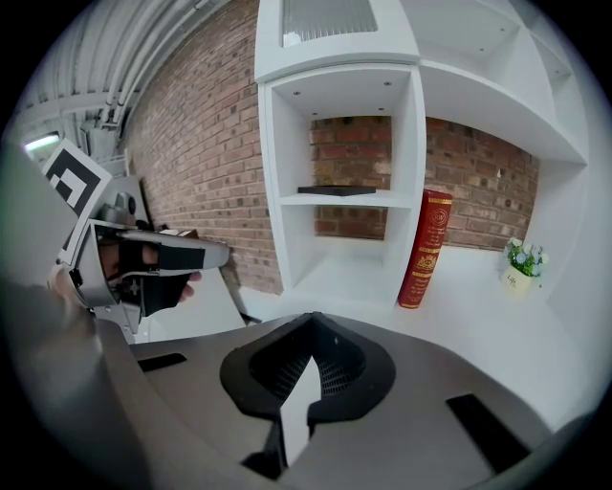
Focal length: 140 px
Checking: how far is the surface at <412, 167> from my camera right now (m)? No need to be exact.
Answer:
about 0.21 m
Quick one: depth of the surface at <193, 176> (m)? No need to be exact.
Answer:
about 0.71 m
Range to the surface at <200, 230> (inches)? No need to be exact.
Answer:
about 35 in
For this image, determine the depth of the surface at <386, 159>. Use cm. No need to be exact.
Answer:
about 43 cm
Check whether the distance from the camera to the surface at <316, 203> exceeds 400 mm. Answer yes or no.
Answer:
no
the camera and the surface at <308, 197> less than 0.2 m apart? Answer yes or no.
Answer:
no
